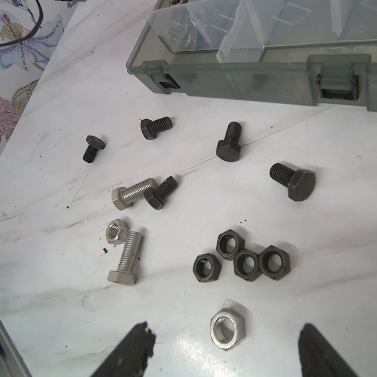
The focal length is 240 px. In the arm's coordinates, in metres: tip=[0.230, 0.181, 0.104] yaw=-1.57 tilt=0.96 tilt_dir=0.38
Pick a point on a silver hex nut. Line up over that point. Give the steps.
Silver hex nut: at (227, 329)
Where the gripper would land: (281, 322)
Error right in the picture ≈ -0.043 m
Error up in the picture ≈ -0.005 m
Picture right, in the arm's axes = (cos(yaw), sin(yaw)) = (cos(-1.57), sin(-1.57)) = (0.001, -1.000)
Picture up, in the arm's axes = (-sin(yaw), cos(yaw)) = (1.000, 0.001)
Move = error right × picture right + error up × picture up = -0.043 × (0.001, -1.000) + (-0.005) × (1.000, 0.001) = (-0.005, 0.043) m
Goal = tip + move = (0.230, 0.181) + (-0.005, 0.043) = (0.225, 0.224) m
Distance to move = √((-0.005)² + 0.043²) = 0.043 m
Lined up to begin with (within 0.02 m)? 0.043 ≥ 0.02, so no
